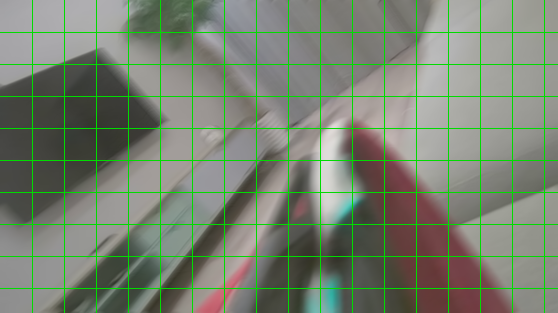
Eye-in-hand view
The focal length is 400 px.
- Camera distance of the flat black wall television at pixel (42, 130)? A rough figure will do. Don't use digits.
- two hundred sixty-five centimetres
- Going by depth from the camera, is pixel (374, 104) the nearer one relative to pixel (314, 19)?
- yes
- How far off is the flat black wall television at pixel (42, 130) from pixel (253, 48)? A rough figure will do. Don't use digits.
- two hundred thirty-seven centimetres
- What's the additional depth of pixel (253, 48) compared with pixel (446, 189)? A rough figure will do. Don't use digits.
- three hundred seventy-two centimetres
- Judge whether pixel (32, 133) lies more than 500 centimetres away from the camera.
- no
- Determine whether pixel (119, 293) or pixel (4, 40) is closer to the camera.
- pixel (119, 293)
